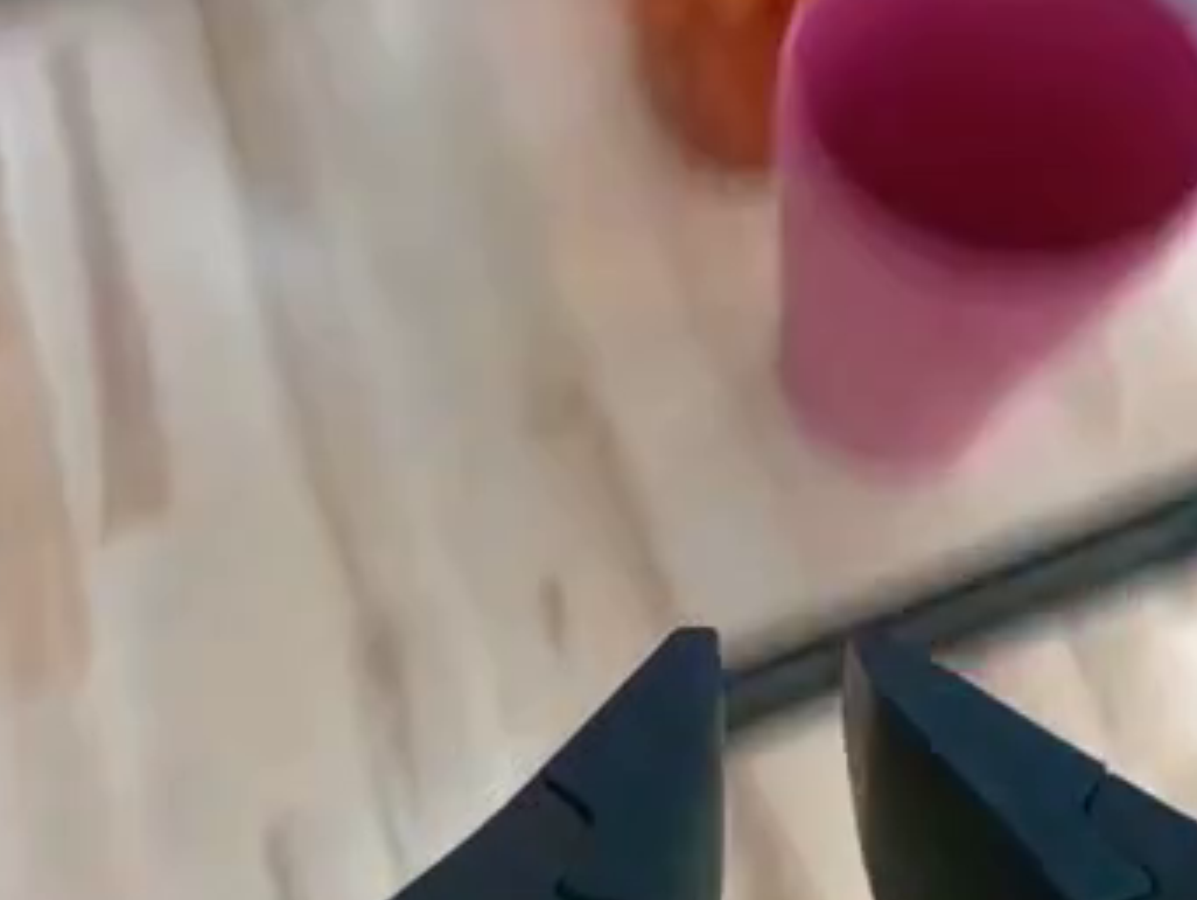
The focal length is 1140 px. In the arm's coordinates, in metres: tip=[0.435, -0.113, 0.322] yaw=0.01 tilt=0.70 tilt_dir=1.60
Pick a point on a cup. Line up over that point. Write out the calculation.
Cup: at (999, 82)
Where the gripper would land: (747, 835)
Offset right in the picture ≈ 0.047 m
Offset up in the picture ≈ 0.133 m
Picture right, in the arm's axes = (cos(yaw), sin(yaw)) = (cos(0.01), sin(0.01)) = (1.000, 0.010)
Picture up, in the arm's axes = (-sin(yaw), cos(yaw)) = (-0.010, 1.000)
Move = offset right × picture right + offset up × picture up = 0.047 × (1.000, 0.010) + 0.133 × (-0.010, 1.000) = (0.046, 0.133) m
Target = tip + move = (0.435, -0.113) + (0.046, 0.133) = (0.481, 0.020) m
Distance to move = √(0.046² + 0.133²) = 0.141 m
Lined up already (within 0.02 m)? 0.141 ≥ 0.02, so no
